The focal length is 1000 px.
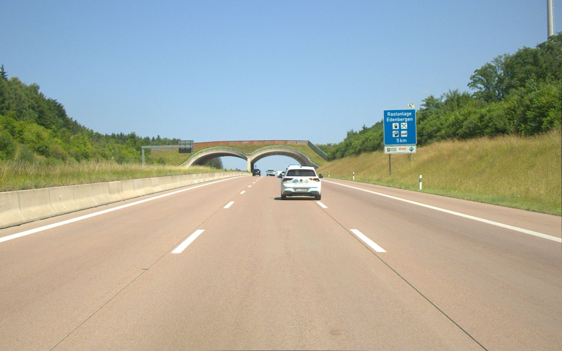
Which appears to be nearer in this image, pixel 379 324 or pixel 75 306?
pixel 379 324

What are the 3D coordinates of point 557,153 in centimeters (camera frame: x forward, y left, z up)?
(5489, -1521, 101)

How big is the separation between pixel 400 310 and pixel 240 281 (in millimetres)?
2993

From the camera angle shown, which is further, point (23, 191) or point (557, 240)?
point (23, 191)

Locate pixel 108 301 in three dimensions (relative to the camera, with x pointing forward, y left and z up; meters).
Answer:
(10.95, 1.87, -1.40)

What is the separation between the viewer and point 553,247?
719 inches

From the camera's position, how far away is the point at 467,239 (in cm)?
2005

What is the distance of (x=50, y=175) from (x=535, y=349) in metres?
24.4

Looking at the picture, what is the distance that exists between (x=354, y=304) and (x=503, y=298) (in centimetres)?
183

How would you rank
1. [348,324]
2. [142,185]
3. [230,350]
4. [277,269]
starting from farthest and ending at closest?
1. [142,185]
2. [277,269]
3. [348,324]
4. [230,350]

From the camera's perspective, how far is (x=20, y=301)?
36.0 ft

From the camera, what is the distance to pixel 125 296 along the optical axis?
11.3m

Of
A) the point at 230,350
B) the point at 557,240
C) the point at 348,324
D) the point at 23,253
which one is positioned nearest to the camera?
the point at 230,350

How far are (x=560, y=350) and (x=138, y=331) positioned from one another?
3638 millimetres

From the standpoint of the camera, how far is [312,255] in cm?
1645

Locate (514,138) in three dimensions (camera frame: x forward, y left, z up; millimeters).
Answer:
(70475, -16541, 2356)

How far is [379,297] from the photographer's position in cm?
1137

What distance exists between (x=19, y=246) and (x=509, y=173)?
4419 centimetres

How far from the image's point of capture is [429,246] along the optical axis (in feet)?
60.5

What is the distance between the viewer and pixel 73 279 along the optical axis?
42.7 feet

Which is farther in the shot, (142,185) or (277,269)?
(142,185)

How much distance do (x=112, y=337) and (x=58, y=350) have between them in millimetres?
685

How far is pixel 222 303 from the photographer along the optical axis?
10.8 metres
